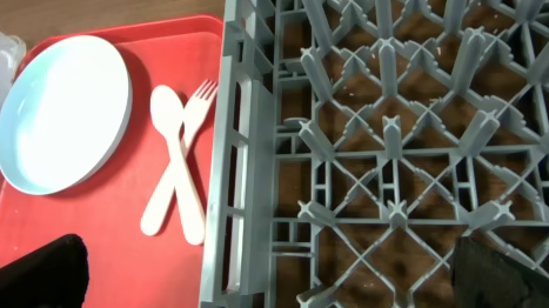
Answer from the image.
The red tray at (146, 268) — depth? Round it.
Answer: 13 in
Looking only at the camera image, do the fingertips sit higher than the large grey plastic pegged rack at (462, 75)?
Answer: no
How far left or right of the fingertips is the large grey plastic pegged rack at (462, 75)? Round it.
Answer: 5 in to the right
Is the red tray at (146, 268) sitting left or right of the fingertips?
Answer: left
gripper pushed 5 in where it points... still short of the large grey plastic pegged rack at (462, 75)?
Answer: yes
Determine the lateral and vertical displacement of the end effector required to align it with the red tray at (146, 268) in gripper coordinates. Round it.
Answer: 4 in to the left, 8 in down
